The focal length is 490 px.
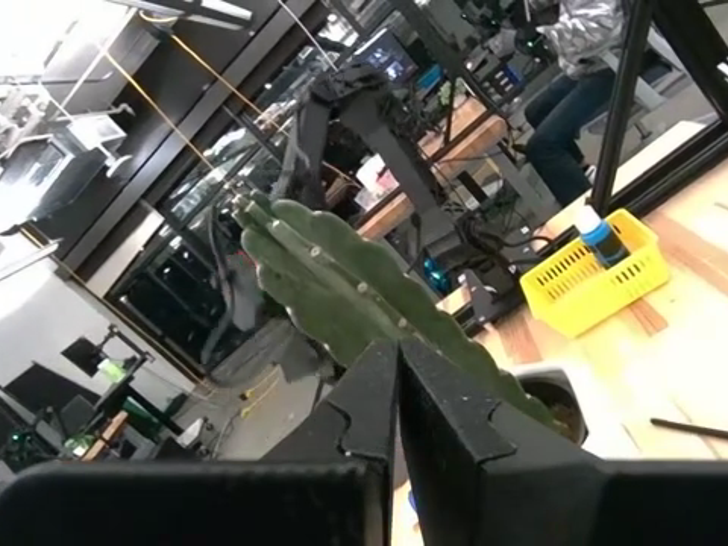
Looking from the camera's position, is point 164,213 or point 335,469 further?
point 164,213

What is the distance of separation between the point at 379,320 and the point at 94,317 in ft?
16.485

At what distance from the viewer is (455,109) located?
88.10 inches

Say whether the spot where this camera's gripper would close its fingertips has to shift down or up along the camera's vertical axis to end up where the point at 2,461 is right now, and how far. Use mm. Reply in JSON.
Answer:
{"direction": "down", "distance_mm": 1246}

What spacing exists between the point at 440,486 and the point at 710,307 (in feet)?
1.700

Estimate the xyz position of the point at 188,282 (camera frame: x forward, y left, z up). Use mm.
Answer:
(4735, 1701, -97)

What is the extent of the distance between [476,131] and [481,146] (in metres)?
0.088

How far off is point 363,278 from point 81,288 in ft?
17.078

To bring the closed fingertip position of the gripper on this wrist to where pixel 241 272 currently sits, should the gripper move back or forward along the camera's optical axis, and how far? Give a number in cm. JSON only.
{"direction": "forward", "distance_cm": 38.1}

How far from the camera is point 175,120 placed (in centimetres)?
438.7

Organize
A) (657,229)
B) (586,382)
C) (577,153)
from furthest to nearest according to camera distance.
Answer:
(577,153), (657,229), (586,382)

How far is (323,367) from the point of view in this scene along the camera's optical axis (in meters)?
0.538

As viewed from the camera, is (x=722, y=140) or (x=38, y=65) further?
(x=38, y=65)

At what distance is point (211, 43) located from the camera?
419.0 centimetres

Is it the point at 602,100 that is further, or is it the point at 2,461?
the point at 2,461

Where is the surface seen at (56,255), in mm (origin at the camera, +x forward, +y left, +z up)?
(4725, 3009, 170)

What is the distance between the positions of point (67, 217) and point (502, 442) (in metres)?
5.352

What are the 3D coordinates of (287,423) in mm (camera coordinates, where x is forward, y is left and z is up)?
(3474, 546, -1075)

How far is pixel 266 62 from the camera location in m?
4.230

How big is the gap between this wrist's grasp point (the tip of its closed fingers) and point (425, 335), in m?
0.182

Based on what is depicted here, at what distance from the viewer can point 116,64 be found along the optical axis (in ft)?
13.557

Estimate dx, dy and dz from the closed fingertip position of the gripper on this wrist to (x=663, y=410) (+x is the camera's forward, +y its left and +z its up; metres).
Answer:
(0.320, -0.254, -0.100)

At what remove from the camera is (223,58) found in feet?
13.860

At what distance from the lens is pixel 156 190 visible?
4540mm

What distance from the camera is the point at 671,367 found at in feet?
1.495

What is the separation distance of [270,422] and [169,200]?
2.293 metres

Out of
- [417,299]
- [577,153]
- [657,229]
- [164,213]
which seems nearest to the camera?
[417,299]
